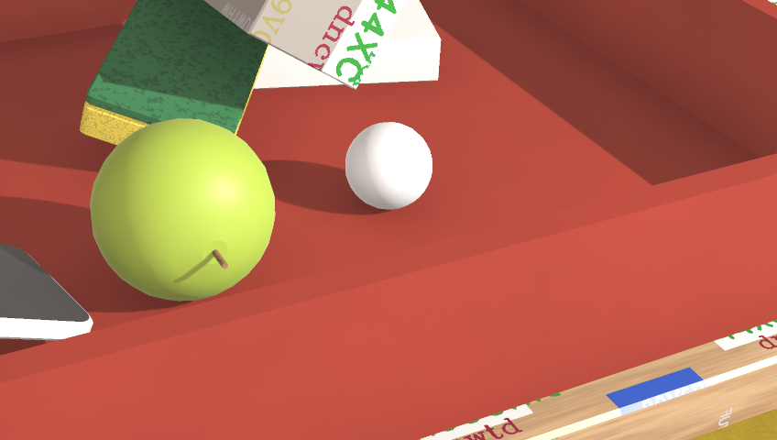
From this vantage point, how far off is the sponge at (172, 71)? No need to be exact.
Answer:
597 millimeters
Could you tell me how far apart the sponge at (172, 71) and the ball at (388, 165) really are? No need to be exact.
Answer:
118 millimeters
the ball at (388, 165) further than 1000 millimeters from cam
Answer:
no
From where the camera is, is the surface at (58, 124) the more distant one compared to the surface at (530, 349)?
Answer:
yes
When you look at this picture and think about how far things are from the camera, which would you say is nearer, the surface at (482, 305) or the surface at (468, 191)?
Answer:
the surface at (482, 305)
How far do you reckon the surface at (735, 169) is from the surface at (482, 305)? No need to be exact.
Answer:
120 millimeters
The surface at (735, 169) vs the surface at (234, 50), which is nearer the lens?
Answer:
the surface at (735, 169)
